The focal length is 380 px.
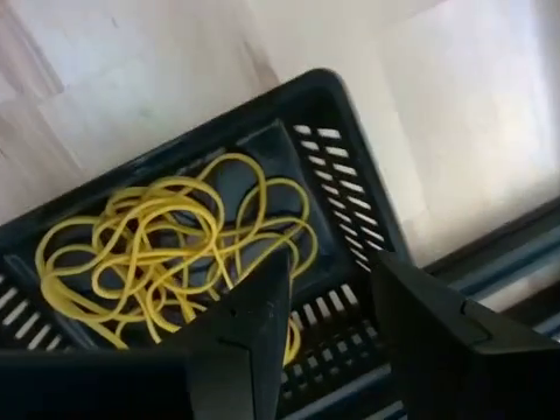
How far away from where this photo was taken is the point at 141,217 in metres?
0.156

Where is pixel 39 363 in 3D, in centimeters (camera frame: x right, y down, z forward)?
(-2.2, 1.4, 3.6)

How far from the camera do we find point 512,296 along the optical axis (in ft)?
0.718

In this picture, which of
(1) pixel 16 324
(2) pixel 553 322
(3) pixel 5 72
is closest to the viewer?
(3) pixel 5 72

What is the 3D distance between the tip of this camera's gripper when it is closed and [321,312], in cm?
8.2

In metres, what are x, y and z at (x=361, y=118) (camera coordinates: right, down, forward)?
(0.037, -0.042, 0.170)

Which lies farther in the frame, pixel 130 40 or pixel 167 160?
pixel 130 40

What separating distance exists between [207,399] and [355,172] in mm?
101

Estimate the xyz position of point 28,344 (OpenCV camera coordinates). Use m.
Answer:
(-0.106, 0.057, 0.166)

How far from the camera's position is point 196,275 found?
175 mm

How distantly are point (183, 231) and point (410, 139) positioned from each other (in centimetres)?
11.2

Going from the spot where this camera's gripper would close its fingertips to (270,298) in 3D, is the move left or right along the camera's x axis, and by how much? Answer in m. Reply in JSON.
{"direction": "left", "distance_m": 0.019}

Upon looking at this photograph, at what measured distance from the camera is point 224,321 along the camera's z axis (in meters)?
0.067

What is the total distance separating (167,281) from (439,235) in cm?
13.8

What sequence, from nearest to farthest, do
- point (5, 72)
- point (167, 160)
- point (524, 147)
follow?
point (167, 160), point (5, 72), point (524, 147)

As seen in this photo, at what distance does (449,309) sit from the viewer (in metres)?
0.069

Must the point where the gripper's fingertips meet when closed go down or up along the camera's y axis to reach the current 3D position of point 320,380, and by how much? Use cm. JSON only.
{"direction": "down", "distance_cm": 5.3}

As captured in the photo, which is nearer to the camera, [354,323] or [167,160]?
[167,160]

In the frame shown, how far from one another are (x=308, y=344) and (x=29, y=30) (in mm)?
166

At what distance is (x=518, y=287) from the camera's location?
217mm

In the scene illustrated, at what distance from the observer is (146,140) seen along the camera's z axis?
0.158m

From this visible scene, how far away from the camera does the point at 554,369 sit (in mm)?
40

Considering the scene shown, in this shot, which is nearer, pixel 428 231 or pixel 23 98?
pixel 23 98

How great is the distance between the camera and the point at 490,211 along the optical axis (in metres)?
0.198

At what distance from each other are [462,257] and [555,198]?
0.065 meters

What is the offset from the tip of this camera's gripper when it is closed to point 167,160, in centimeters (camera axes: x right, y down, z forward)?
(-4.9, -3.2, 0.2)

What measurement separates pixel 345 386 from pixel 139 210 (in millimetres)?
108
